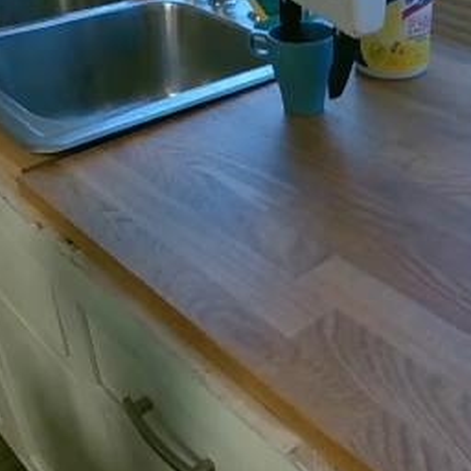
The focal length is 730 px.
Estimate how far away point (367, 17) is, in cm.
74.0
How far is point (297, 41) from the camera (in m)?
0.88
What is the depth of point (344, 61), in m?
0.81
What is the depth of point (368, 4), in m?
0.73
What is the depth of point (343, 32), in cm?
78.2
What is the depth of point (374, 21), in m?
0.75
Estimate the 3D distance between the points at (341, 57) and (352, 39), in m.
0.02
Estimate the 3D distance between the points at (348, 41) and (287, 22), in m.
0.11
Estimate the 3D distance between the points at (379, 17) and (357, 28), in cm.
2.7
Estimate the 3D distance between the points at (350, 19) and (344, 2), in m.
0.02
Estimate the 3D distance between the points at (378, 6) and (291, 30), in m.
0.16
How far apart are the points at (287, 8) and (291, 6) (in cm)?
1.0
